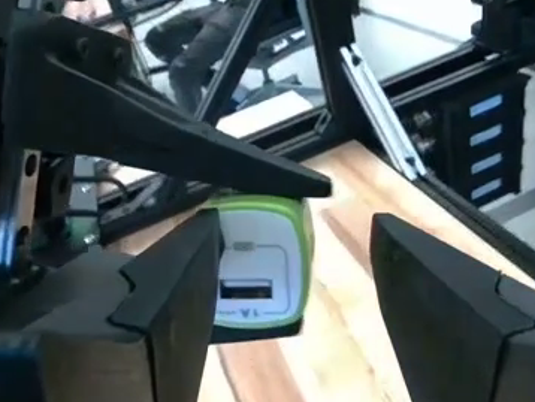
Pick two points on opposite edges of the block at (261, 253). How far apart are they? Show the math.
Real size: about 3.4 cm
Endpoints: (260, 195), (264, 339)
Size in pixels = sqrt((264 - 260)^2 + (339 - 195)^2) = 144 px
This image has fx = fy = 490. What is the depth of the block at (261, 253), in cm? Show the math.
Distance from the camera = focal length * real size / size in pixels = 490 * 3.4 / 144 = 11.6 cm
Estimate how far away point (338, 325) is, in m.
0.350
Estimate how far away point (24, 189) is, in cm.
12.2
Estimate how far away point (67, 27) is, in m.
0.107
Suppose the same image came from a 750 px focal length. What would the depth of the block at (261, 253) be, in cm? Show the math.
Distance from the camera = focal length * real size / size in pixels = 750 * 3.4 / 144 = 17.7 cm
